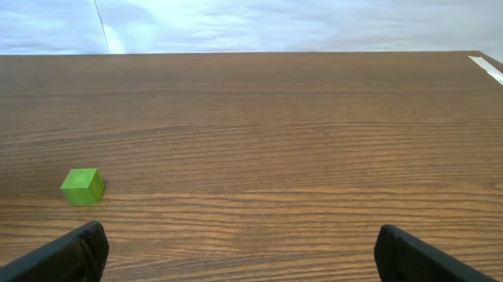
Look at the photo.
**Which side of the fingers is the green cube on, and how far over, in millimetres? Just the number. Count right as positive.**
-157

